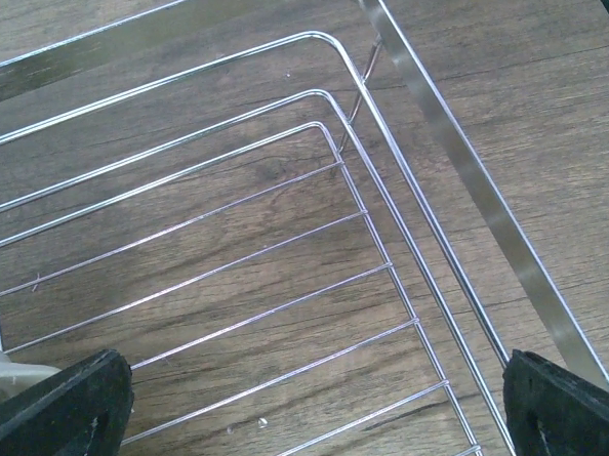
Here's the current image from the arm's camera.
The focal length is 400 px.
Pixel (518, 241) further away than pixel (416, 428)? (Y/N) N
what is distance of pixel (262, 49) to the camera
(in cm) ~17.3cm
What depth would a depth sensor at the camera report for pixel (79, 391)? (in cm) ~7.6cm
